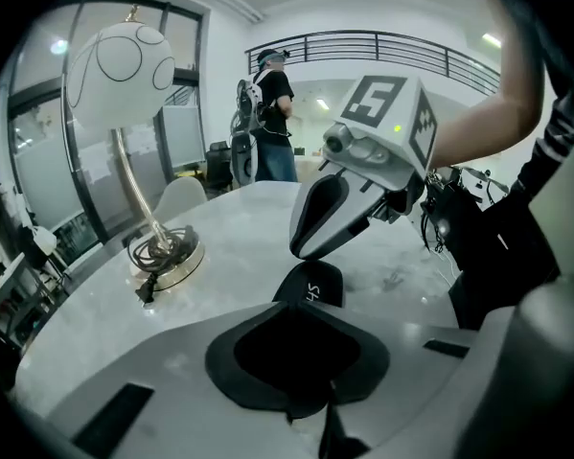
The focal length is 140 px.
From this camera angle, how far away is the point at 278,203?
447mm

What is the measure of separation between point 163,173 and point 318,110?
4598 millimetres

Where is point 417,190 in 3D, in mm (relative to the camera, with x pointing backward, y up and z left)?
(-103, 36, -119)

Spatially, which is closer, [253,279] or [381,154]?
[381,154]

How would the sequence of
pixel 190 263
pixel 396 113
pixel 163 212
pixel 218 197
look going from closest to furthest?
1. pixel 396 113
2. pixel 190 263
3. pixel 218 197
4. pixel 163 212

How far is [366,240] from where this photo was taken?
280 mm

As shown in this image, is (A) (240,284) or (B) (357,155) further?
(A) (240,284)

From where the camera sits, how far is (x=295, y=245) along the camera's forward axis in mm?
150

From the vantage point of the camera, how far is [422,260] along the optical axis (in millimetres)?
218

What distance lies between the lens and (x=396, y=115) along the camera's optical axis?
0.084m

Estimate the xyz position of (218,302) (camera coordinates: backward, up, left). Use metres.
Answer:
(-0.171, -0.097, 0.092)

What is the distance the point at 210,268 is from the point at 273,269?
4.21 inches

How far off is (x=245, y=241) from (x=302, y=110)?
5.373 meters

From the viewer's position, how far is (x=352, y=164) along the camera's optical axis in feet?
0.419

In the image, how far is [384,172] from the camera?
0.340ft

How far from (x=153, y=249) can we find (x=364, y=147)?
0.328 m

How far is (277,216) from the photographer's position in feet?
1.229

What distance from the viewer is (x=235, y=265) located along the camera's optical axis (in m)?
0.229

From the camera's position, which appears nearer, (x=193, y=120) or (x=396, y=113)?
(x=396, y=113)

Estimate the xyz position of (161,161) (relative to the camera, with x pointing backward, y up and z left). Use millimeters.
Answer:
(-1999, 1234, 2265)

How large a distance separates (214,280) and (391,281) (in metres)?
0.274

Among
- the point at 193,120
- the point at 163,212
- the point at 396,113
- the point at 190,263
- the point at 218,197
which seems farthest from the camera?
the point at 193,120

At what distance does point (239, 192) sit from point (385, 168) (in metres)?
0.546
